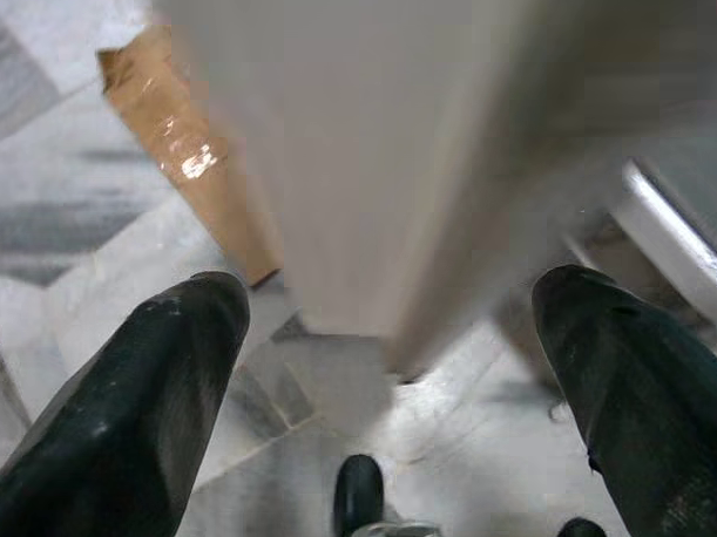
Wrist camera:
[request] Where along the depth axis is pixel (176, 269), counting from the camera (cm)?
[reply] ~78.1 centimetres
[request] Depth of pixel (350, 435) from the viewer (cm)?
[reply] ~67.6 centimetres
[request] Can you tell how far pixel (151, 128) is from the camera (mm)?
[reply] ~880 millimetres
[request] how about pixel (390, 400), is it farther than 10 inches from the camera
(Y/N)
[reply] Y
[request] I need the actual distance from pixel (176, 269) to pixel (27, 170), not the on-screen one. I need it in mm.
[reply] ~355 millimetres
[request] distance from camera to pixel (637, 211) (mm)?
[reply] ~387 millimetres
